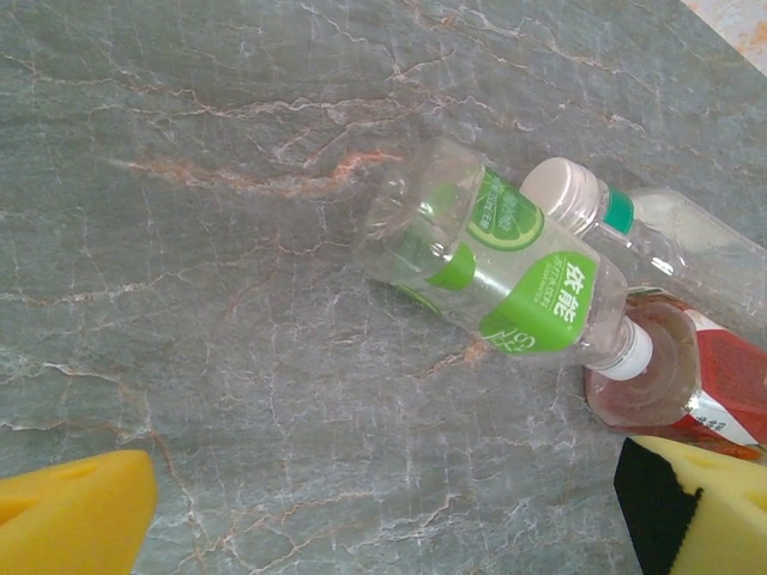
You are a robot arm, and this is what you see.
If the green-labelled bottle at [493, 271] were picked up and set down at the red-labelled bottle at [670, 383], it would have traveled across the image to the right.
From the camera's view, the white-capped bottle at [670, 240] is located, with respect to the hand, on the right.
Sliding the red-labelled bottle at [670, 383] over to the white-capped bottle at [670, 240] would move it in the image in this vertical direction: up.
